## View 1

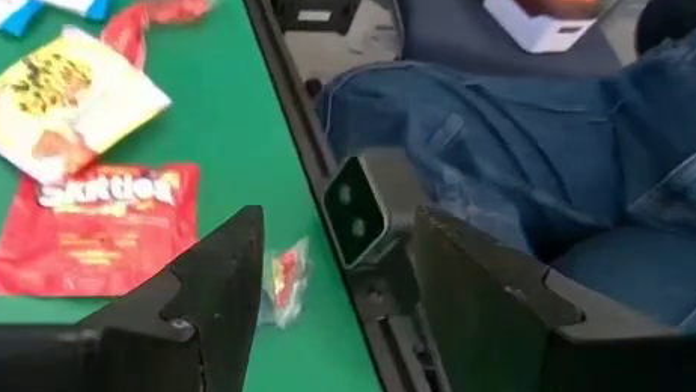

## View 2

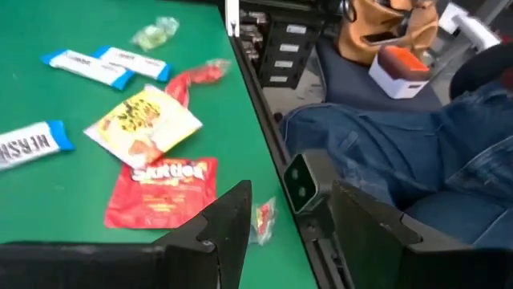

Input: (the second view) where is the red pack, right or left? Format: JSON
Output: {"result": "left"}
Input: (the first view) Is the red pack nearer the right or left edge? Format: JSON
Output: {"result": "left"}
